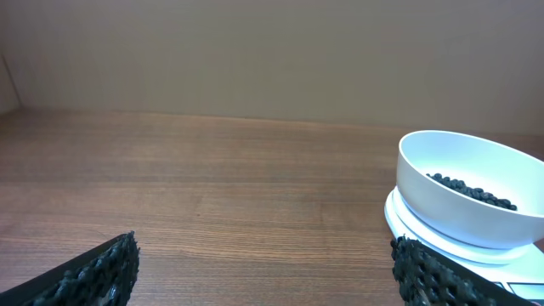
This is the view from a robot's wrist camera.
sensor-to-spot at <184, 149> distance: 0.48 metres
sensor-to-spot at <439, 214> distance: 0.27 metres
sensor-to-spot at <156, 200> distance: 0.36 metres
sensor-to-spot at <407, 131> distance: 0.62 metres
sensor-to-spot at <399, 71> distance: 0.58 metres
sensor-to-spot at <365, 279> distance: 0.28 metres
